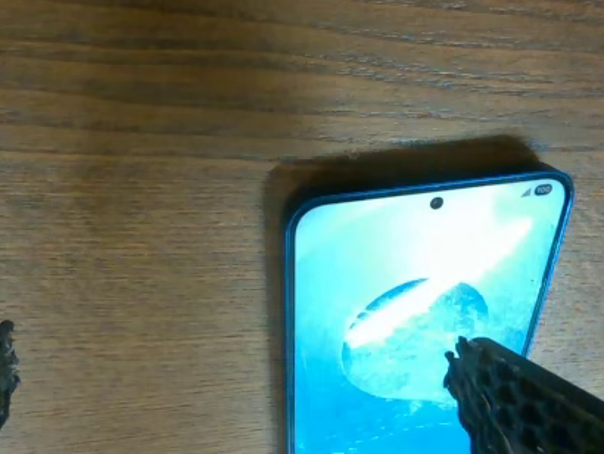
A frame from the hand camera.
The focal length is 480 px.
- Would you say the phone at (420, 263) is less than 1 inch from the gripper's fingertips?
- no
